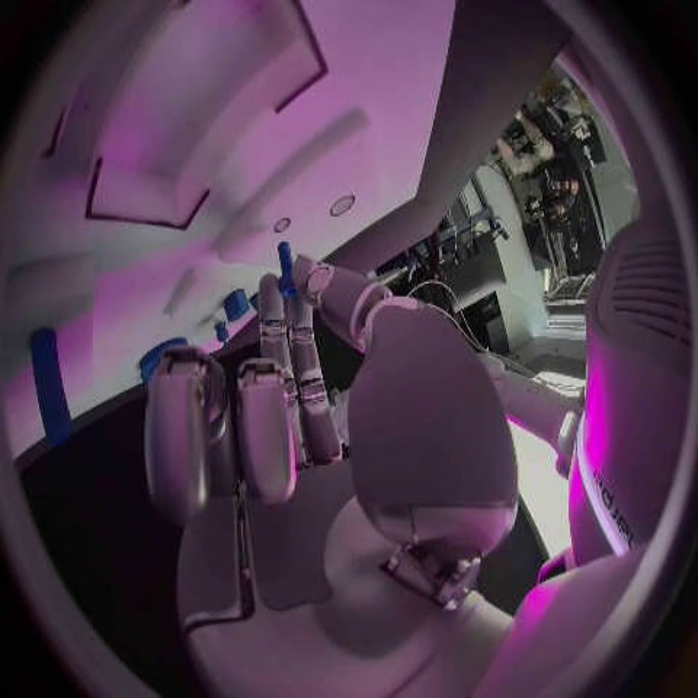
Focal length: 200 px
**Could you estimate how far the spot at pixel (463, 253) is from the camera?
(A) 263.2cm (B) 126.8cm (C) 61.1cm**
(B) 126.8cm

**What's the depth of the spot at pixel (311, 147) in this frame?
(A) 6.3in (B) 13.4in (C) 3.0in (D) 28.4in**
(C) 3.0in

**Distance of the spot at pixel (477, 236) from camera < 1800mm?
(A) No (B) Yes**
(B) Yes

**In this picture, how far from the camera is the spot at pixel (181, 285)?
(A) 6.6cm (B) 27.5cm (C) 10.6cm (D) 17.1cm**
(C) 10.6cm

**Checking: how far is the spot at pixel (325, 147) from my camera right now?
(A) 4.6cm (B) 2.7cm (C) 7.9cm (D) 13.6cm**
(C) 7.9cm

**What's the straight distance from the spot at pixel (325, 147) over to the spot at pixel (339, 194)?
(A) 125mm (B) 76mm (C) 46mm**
(C) 46mm

